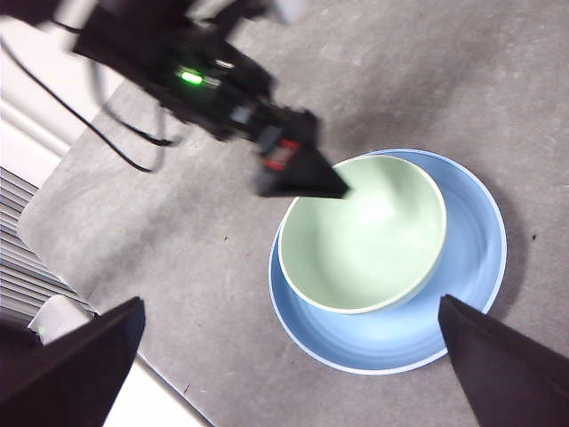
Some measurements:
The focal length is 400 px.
Q: Camera-to-bowl seen at column 364, row 231 range?
A: 0.367 meters
Q: Camera-to-plate seen at column 474, row 258 range?
A: 0.315 meters
Q: Camera-to-point column 439, row 101 range?
A: 0.404 meters
Q: Camera-to-point column 511, row 388 range?
A: 0.088 meters
Q: Camera-to-point column 536, row 385 range?
A: 0.080 meters
Q: Camera-to-point column 509, row 266 range?
A: 0.302 meters
Q: depth from camera for point column 216, row 297
A: 0.418 meters
Q: whether point column 82, row 53 is farther from the viewer than point column 158, row 205
(Y/N)
A: N
